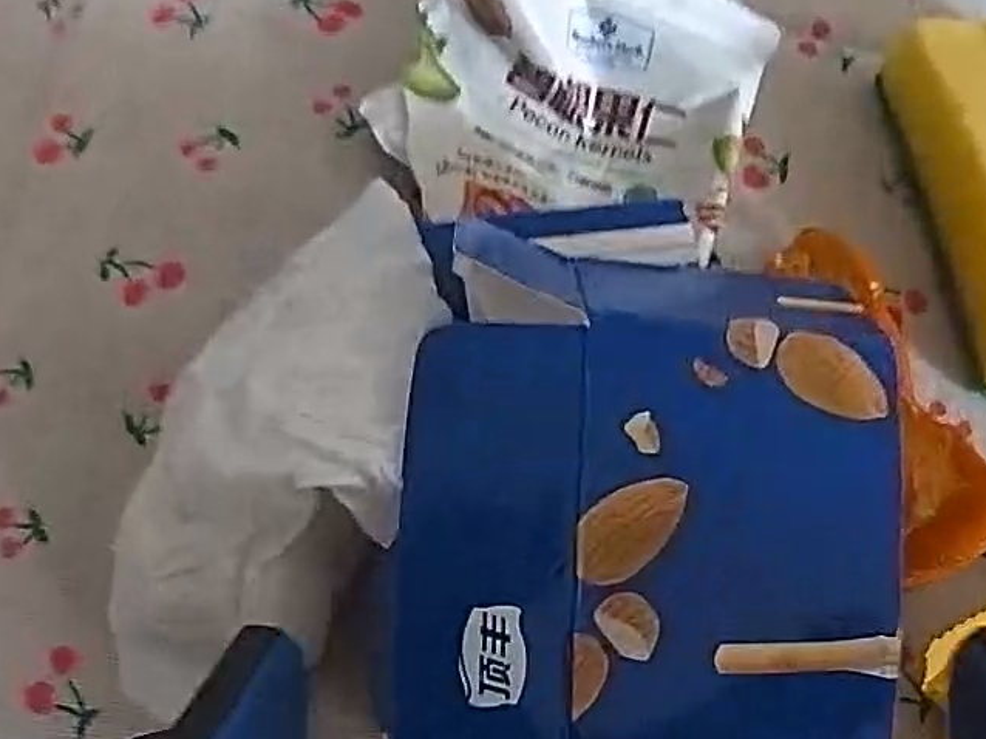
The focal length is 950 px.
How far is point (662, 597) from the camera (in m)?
0.100
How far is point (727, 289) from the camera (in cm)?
11.2
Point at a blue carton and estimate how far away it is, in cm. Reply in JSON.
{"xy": [649, 531], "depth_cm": 10.1}
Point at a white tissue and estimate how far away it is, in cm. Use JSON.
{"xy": [263, 489], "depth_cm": 13.1}
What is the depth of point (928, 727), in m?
0.173
